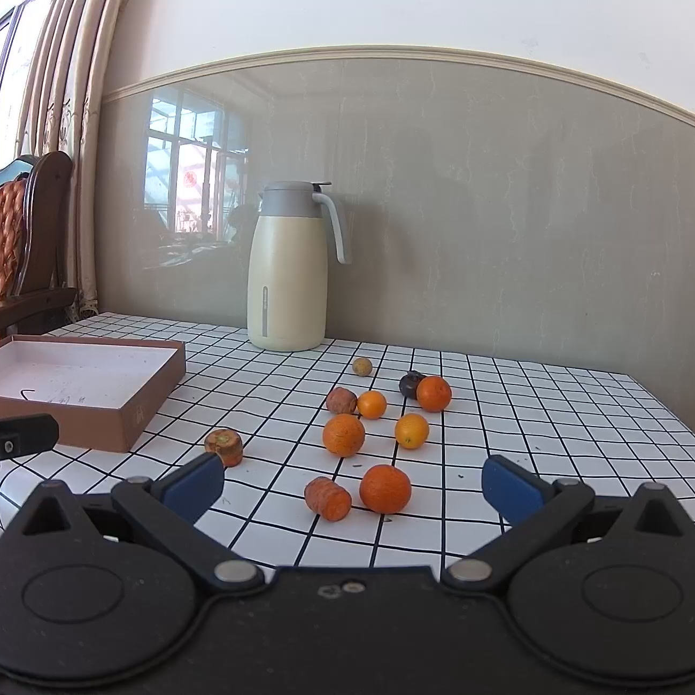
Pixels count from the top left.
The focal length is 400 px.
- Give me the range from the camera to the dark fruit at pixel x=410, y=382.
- I'd estimate 50.7 cm.
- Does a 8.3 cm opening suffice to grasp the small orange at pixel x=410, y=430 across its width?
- Yep
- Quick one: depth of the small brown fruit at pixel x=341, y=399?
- Roughly 44.5 cm.
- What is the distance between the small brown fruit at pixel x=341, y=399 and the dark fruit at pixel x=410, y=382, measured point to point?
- 10.6 cm or so.
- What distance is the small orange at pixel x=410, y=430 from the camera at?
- It's about 38.5 cm away.
